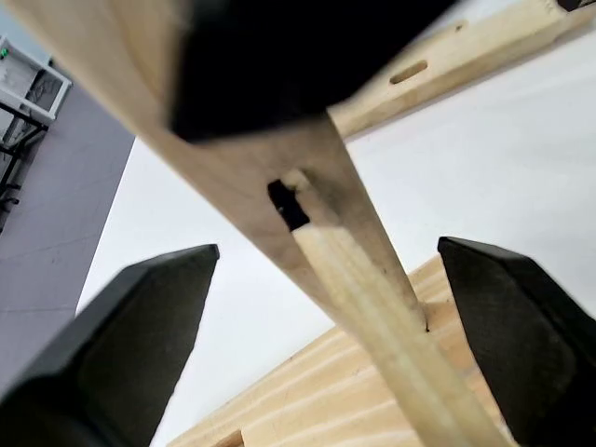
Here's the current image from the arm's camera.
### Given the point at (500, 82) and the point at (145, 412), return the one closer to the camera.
Should be the point at (145, 412).

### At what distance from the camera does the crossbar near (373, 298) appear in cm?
It's about 6.8 cm away.

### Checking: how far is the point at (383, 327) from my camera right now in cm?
That's 6.6 cm.

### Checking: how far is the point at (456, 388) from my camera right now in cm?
Somewhere near 6.8 cm.

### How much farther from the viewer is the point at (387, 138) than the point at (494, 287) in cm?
18.2 cm behind.

